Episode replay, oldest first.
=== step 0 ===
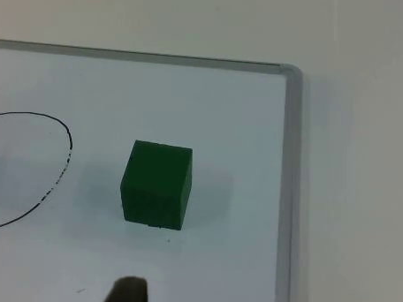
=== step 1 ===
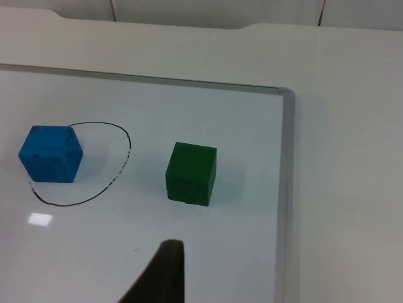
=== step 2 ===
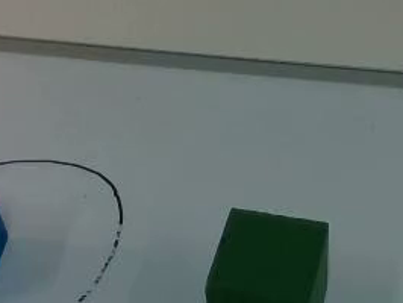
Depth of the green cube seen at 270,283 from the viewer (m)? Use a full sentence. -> The camera is separated from the green cube seen at 270,283 by 0.400m.
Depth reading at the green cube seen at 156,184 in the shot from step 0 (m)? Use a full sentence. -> The range from the camera to the green cube seen at 156,184 in the shot from step 0 is 0.402m.
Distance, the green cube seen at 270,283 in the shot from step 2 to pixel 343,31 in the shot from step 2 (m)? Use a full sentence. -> Taking depth into account, the green cube seen at 270,283 in the shot from step 2 and pixel 343,31 in the shot from step 2 are 0.271m apart.
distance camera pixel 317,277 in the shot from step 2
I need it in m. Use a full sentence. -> The range from the camera to pixel 317,277 in the shot from step 2 is 0.405m.
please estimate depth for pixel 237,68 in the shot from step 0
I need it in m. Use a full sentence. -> From where the picture was taken, pixel 237,68 in the shot from step 0 is about 0.580m away.
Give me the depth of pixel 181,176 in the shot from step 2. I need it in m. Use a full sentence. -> From the lens, pixel 181,176 in the shot from step 2 is about 0.530m away.
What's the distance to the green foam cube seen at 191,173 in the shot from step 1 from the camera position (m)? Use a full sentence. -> The green foam cube seen at 191,173 in the shot from step 1 lies at roughly 0.405m from the camera.
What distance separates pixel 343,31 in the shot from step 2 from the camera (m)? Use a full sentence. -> From where the picture was taken, pixel 343,31 in the shot from step 2 is about 0.624m away.
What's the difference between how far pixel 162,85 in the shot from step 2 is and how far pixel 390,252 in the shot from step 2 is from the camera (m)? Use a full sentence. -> The depth of pixel 162,85 in the shot from step 2 minus the depth of pixel 390,252 in the shot from step 2 comes out to 0.122m.
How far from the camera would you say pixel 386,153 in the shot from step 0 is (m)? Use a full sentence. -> Pixel 386,153 in the shot from step 0 sits 0.500m from the camera.
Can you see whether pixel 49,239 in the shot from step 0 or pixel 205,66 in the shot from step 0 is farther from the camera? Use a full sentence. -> Of the two, pixel 49,239 in the shot from step 0 and pixel 205,66 in the shot from step 0, the farther is pixel 205,66 in the shot from step 0.
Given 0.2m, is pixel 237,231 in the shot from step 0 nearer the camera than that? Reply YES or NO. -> NO.
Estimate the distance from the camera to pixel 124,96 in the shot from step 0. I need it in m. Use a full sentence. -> The camera sees pixel 124,96 in the shot from step 0 at a depth of 0.547m.
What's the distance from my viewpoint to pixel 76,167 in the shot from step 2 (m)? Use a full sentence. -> The scene depth at pixel 76,167 in the shot from step 2 is 0.543m.
